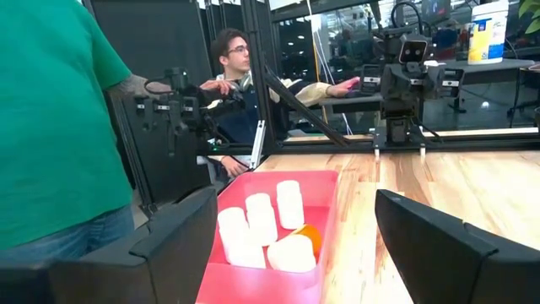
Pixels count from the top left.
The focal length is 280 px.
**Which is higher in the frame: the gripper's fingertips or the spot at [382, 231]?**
The gripper's fingertips.

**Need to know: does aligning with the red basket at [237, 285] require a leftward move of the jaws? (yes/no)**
Yes.

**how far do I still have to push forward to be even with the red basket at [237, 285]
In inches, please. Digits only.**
4.7

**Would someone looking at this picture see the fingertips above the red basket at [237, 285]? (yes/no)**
Yes.

